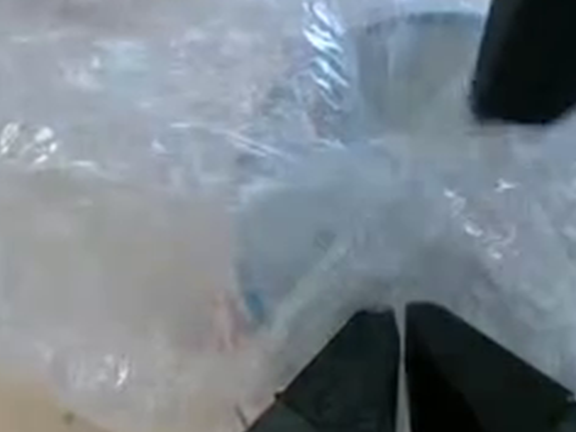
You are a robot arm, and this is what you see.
> distance camera the surface at 8,62
Report lengths in m. Leave out the unit.
0.214
> Camera-wise, the surface at 472,391 or the surface at 3,69, which is closer?
surface at 472,391
> Camera-to-surface at 462,389 range? Report lengths in m. Leave out the unit.
0.082
> Which is further off, the surface at 32,184 or the surface at 562,428?
surface at 32,184
